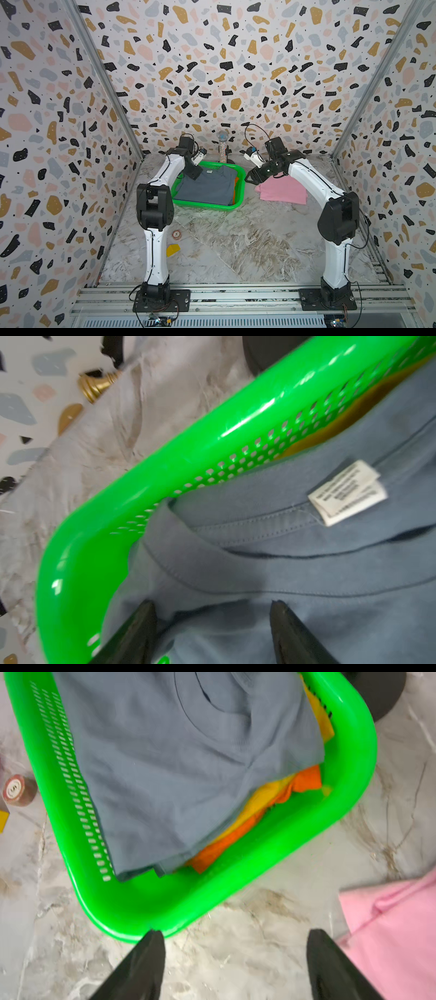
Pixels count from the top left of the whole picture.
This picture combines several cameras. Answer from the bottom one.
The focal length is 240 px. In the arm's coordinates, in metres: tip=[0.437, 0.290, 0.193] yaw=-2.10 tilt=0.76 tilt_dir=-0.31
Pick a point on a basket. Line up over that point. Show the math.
Basket: pixel (356, 756)
Going straight down, the gripper lands at: (271, 901)
Gap right in the image ≈ 0.073 m
Gap up in the image ≈ 0.102 m
Image right, in the arm's axes = (cos(yaw), sin(yaw)) = (cos(-2.10), sin(-2.10)) = (-0.505, -0.863)
Image up, in the arm's axes = (-sin(yaw), cos(yaw)) = (0.863, -0.505)
Move = gap right · image right + gap up · image up = 0.073 · (-0.505, -0.863) + 0.102 · (0.863, -0.505) = (0.051, -0.115) m
Goal = tip + move = (0.437, 0.290) + (0.051, -0.115) = (0.488, 0.175) m
Length of the move = √(0.051² + (-0.115)²) = 0.126 m
Already lined up (within 0.02 m)? 0.126 ≥ 0.02, so no
